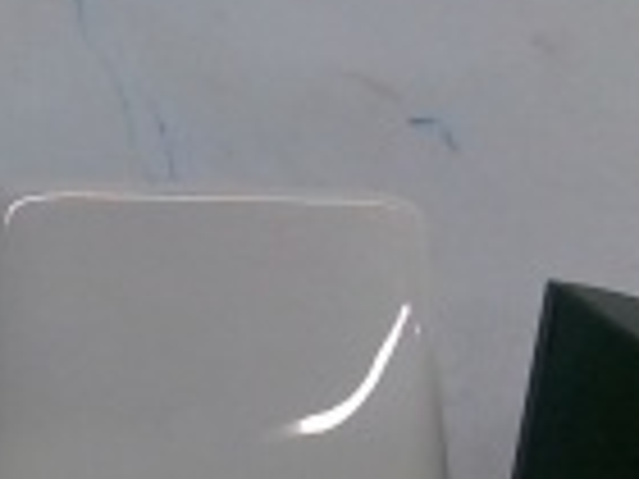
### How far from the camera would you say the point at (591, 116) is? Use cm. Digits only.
14.6

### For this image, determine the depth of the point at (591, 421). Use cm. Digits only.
9.6

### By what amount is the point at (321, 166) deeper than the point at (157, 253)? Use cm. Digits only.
4.1

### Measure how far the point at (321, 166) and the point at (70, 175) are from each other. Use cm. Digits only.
3.3

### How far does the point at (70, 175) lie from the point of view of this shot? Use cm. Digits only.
12.7

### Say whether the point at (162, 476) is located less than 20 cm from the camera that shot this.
yes

